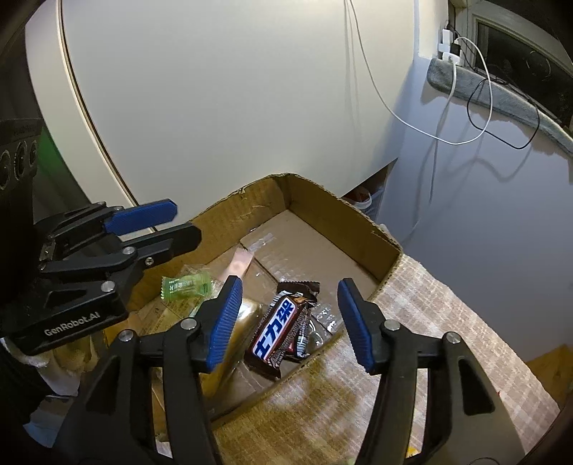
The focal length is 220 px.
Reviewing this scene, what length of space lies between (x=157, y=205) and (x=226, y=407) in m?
0.183

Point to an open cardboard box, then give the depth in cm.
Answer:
(332, 204), 22.2 cm

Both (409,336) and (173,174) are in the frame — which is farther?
(173,174)

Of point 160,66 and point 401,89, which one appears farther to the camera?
point 401,89

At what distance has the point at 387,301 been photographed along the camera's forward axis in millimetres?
202

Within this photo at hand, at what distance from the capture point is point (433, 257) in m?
0.652

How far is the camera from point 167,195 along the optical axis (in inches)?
9.09

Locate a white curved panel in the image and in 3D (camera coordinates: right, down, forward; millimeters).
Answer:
(215, 89), at (-78, -147, 194)

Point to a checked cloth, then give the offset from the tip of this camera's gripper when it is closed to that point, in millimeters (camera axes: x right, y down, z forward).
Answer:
(442, 309), offset (163, 52, 53)

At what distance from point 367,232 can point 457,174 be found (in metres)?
0.472

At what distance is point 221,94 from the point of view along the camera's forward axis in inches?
7.92

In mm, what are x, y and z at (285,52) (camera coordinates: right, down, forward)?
(-4, -214, 209)

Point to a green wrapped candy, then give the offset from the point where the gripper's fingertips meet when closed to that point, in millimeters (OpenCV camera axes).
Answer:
(186, 286), offset (-88, 14, 40)

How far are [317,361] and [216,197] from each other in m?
0.229

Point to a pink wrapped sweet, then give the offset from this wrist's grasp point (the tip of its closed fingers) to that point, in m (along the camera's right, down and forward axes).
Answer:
(239,266), offset (-0.056, 0.007, 0.109)

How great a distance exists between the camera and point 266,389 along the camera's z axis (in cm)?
14.8

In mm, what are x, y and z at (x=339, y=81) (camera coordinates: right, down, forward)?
(80, -230, 287)

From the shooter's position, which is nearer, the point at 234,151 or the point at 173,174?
the point at 173,174

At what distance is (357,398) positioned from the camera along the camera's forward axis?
0.144m

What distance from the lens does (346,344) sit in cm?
18.0

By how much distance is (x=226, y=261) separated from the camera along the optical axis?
0.817 ft

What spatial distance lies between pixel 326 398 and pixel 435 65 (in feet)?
2.067
